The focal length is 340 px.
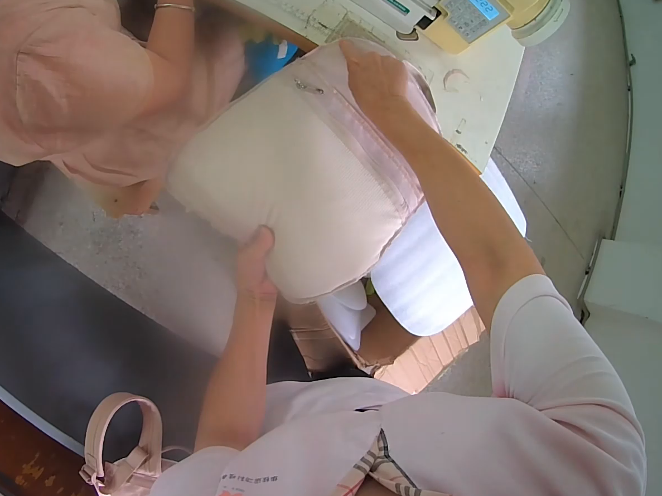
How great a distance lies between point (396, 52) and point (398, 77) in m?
0.150

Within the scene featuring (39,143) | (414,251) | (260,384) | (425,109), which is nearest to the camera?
(39,143)

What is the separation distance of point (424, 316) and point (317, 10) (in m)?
0.586

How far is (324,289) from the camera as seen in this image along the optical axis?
0.434 m

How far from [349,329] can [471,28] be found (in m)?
0.760

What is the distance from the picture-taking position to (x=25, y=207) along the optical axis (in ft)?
3.116

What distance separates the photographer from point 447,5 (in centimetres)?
38.3

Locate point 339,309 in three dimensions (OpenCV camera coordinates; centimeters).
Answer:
(2.4, 16.8, 93.2)

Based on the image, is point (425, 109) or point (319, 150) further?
point (425, 109)

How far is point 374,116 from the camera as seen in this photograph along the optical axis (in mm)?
376

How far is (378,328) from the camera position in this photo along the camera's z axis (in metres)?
1.069

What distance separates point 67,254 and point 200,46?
0.974 metres

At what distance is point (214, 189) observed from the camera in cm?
36.5

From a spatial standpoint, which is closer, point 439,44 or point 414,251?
point 439,44

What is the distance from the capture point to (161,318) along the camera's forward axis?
1.153 metres

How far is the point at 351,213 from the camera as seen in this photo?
1.366ft

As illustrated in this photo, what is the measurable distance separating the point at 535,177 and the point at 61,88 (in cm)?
184.1

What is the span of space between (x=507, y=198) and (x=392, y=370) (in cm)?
53.7

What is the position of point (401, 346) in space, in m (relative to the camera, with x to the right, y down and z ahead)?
(0.206, 0.273, 0.934)

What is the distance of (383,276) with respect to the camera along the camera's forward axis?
0.632 metres

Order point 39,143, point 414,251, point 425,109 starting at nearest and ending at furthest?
point 39,143
point 425,109
point 414,251

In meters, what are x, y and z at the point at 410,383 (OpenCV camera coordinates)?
(0.251, 0.398, 0.952)
